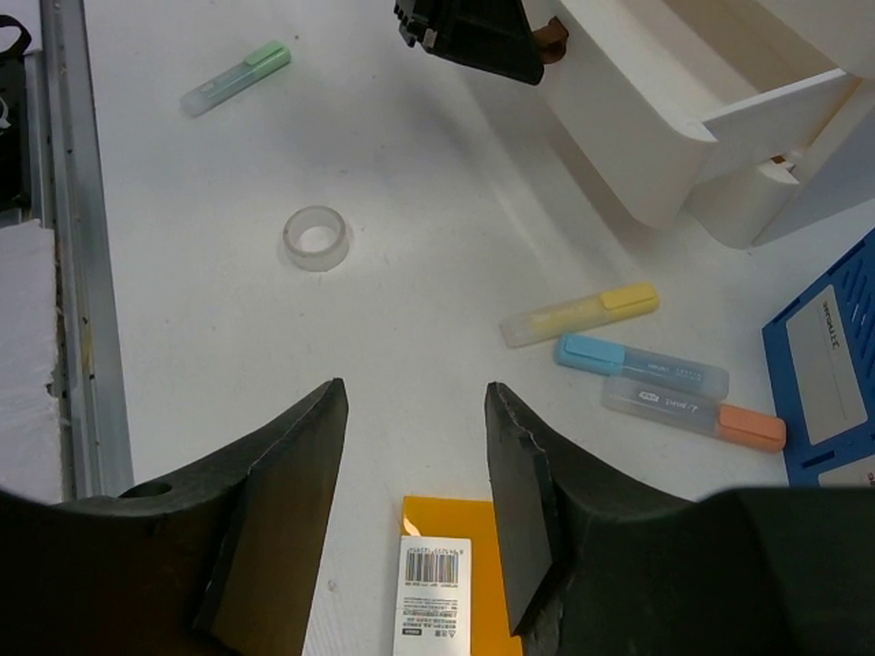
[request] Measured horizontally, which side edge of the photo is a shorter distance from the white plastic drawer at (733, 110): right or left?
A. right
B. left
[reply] A. right
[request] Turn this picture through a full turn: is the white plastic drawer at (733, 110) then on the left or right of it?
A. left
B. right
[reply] B. right
